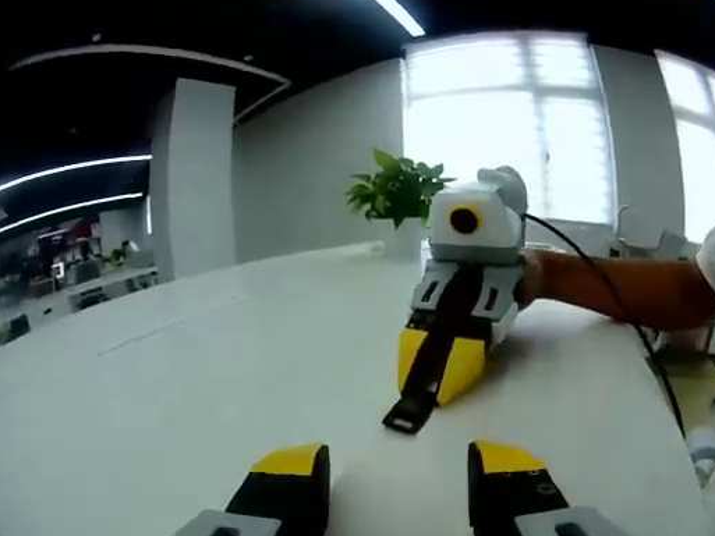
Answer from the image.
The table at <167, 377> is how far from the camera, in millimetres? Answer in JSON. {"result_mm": 221}
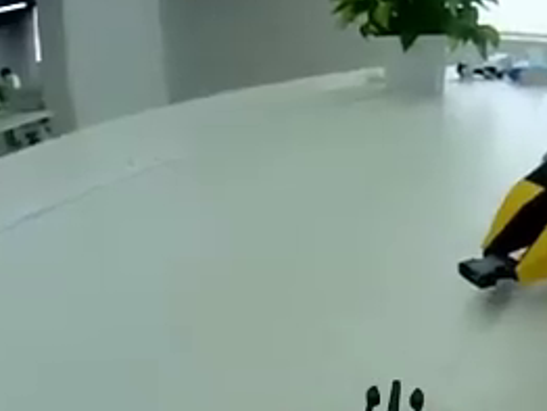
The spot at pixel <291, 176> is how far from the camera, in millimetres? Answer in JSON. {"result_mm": 415}
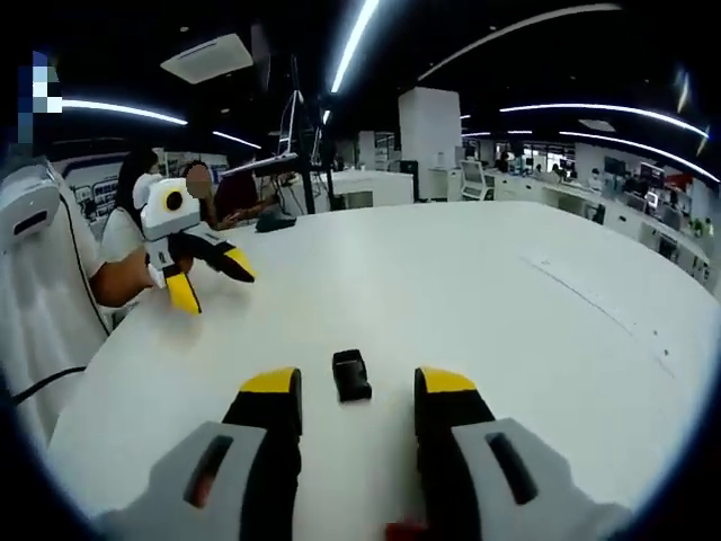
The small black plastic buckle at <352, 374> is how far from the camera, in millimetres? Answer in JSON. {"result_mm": 135}
